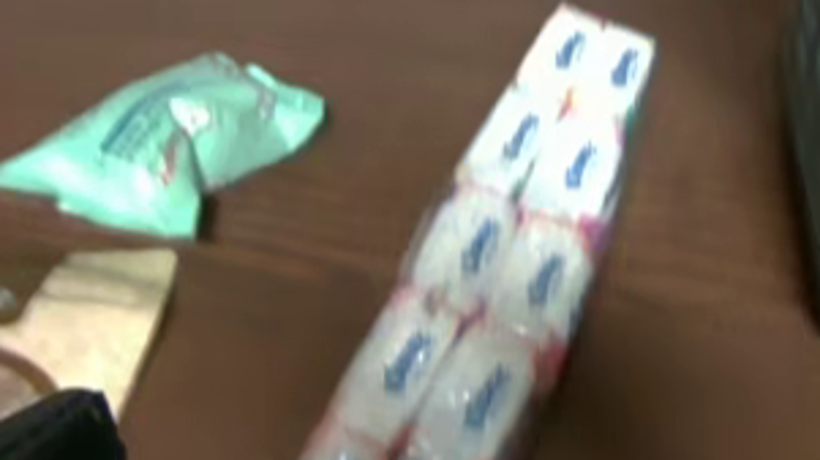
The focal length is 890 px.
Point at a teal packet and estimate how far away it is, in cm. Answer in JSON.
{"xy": [202, 121], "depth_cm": 39.1}
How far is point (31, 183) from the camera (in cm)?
36.5
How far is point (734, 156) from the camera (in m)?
0.454
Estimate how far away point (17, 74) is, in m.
0.464
